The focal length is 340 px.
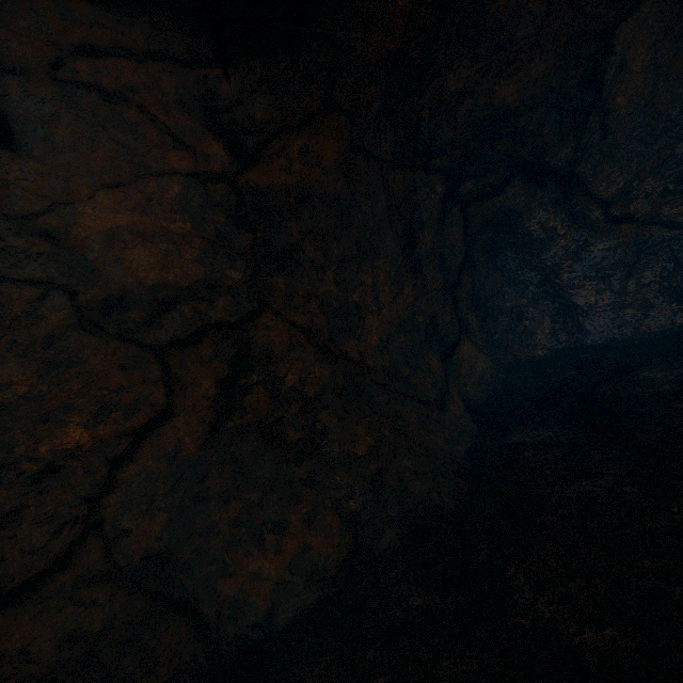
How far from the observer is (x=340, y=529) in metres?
3.12

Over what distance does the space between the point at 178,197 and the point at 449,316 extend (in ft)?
14.8

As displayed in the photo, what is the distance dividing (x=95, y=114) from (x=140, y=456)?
2705 millimetres

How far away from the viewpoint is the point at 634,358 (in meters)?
4.98

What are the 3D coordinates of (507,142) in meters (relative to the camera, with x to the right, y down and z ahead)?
(2.50, -3.00, 5.15)

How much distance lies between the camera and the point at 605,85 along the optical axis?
4.71m

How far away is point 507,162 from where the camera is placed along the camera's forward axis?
5527 millimetres

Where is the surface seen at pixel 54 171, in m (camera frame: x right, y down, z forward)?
(-2.20, -1.31, 2.62)

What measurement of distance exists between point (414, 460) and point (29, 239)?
3.67 m

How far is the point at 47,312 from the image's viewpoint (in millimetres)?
2475

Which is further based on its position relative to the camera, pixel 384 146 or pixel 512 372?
pixel 512 372

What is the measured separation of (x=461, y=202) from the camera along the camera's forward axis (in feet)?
19.6

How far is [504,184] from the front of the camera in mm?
5887

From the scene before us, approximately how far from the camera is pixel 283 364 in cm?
351

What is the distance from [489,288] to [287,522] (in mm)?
6014

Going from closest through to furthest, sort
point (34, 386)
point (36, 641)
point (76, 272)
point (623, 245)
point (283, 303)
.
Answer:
point (36, 641) → point (34, 386) → point (76, 272) → point (283, 303) → point (623, 245)

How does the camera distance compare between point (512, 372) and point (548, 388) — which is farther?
point (512, 372)

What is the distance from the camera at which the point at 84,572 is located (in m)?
2.21

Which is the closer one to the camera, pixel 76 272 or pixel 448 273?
pixel 76 272

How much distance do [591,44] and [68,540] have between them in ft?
24.1

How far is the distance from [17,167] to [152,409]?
1.99 m

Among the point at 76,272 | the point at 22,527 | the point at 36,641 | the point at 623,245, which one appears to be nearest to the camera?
the point at 36,641

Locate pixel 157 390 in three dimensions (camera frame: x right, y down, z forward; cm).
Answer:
(-147, 39, 272)
